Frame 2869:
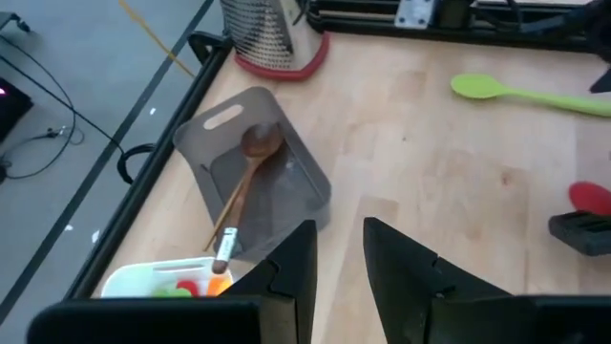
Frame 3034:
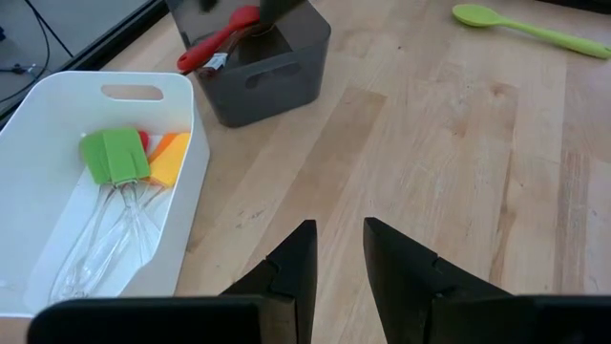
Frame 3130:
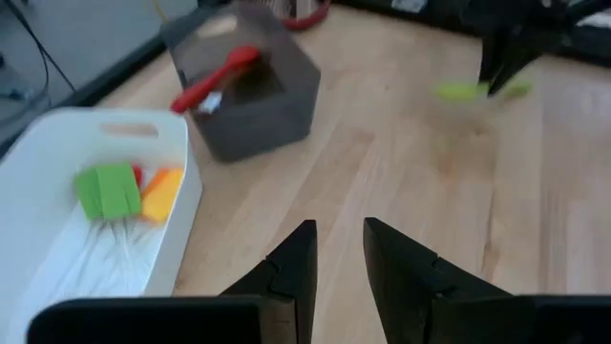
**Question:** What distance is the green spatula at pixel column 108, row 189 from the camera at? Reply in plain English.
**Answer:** The camera is separated from the green spatula at pixel column 108, row 189 by 0.289 m.

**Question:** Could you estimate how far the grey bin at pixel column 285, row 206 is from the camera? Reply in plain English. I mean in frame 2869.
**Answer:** The grey bin at pixel column 285, row 206 appears at a camera distance of 0.401 m.

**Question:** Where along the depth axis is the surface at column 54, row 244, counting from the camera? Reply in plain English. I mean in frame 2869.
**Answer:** The range from the camera to the surface at column 54, row 244 is 1.435 m.

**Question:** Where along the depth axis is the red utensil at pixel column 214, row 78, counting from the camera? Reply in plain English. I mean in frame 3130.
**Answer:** Looking through the camera, the red utensil at pixel column 214, row 78 is about 0.338 m away.

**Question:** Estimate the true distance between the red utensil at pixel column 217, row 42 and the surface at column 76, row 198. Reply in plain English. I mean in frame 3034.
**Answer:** The estimated distance from the surface at column 76, row 198 to the red utensil at pixel column 217, row 42 is 0.202 m.

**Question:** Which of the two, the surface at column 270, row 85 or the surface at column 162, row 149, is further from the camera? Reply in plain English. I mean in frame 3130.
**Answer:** For the surface at column 270, row 85 versus the surface at column 162, row 149, the deeper object is the surface at column 270, row 85.

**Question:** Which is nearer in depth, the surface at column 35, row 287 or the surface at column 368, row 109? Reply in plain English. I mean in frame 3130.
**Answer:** Between the surface at column 35, row 287 and the surface at column 368, row 109, the lens is nearest to the surface at column 35, row 287.

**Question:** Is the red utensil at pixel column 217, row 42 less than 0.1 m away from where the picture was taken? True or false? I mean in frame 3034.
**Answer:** false

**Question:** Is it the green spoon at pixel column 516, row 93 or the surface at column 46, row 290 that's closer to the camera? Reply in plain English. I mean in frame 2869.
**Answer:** Between the green spoon at pixel column 516, row 93 and the surface at column 46, row 290, the one that comes first in depth is the green spoon at pixel column 516, row 93.

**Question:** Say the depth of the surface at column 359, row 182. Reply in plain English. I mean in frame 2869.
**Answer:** The distance between the lens and the surface at column 359, row 182 is 0.399 m.

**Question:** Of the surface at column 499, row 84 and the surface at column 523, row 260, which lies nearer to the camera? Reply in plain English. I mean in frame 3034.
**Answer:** Out of the surface at column 499, row 84 and the surface at column 523, row 260, closest to the camera is the surface at column 523, row 260.

